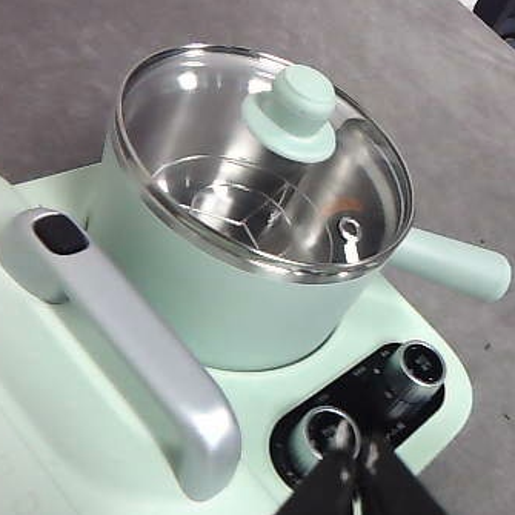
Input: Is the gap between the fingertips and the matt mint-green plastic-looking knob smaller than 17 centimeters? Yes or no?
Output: No
